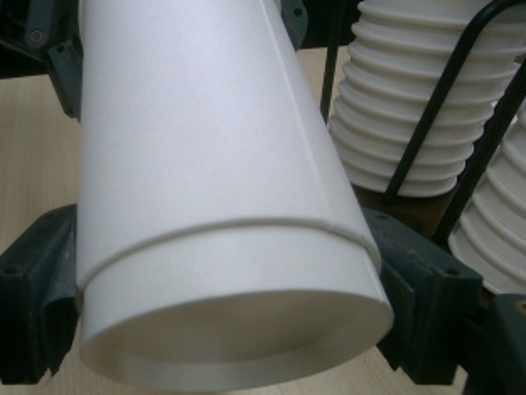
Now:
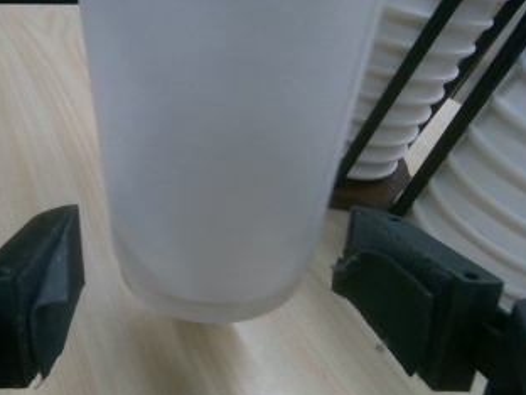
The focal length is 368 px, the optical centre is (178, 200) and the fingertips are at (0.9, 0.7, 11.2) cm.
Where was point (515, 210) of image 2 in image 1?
out of view
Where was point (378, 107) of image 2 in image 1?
[418, 130]
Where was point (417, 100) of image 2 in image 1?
[460, 121]
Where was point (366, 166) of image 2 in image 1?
[419, 184]
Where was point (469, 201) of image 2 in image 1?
[508, 208]
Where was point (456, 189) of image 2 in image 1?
[496, 199]
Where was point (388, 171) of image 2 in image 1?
[445, 188]
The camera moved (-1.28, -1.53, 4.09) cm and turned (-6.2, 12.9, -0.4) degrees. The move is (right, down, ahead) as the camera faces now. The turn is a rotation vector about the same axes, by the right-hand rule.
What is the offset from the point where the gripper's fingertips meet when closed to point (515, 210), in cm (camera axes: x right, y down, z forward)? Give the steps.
Match in image 1: out of view, so can't triangulate
Depth by eye ≈ 13.8 cm
Right of the camera ≈ 12.8 cm
Down from the camera ≈ 0.4 cm
Offset = (right, down, depth) - fingertips = (12.8, 0.4, 13.8) - (0.9, 0.7, 11.2) = (11.9, -0.3, 2.6) cm
Between the fingers? no
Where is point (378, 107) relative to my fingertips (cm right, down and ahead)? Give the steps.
Match in image 1: (418, 130)
Lens distortion: small
Without the rotation = (418, 130) rotated by (6.2, -12.9, 0.4) degrees = (318, 99)
Parallax in x = 318 - 378 = -60 px
Pixels from centre = 318 - 178 = 140 px
Depth = (focal length * move right - pixels from centre * move ahead) / parallax = (368 * (-1.28) - 140 * 4.09) / (-60) = (-471.04 - 572.6) / (-60) = -1043.64 / (-60) = 17.4 cm
Right of the camera = (x - centre x) * depth / focal length = (378 - 178) * 17.4 / 368 = 9.5 cm
Down from the camera = (y - centre y) * depth / focal length = (107 - 200) * 17.4 / 368 = -4.4 cm
Offset = (right, down, depth) - fingertips = (9.5, -4.4, 17.4) - (0.9, 0.7, 11.2) = (8.6, -5.1, 6.2) cm
Between the fingers? no
